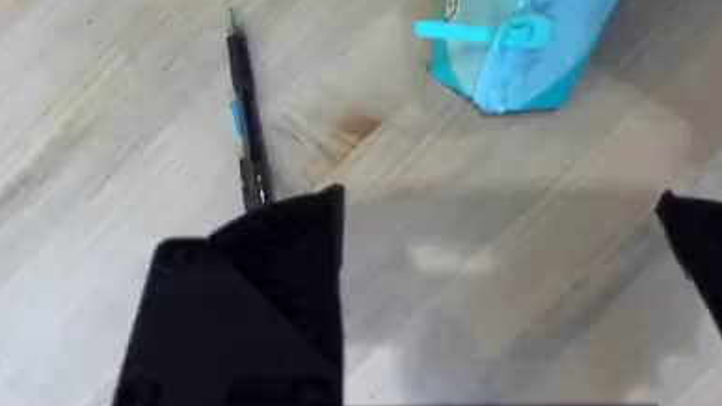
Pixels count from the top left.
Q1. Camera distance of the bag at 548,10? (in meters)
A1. 0.305 meters

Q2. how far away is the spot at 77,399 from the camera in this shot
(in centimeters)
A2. 40.1 centimeters

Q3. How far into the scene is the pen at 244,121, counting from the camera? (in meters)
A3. 0.396 meters

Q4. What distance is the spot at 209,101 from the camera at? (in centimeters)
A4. 40.6 centimeters

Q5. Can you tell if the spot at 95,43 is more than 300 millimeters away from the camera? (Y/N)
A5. Y

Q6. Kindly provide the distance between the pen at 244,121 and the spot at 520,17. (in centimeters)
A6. 17.5 centimeters

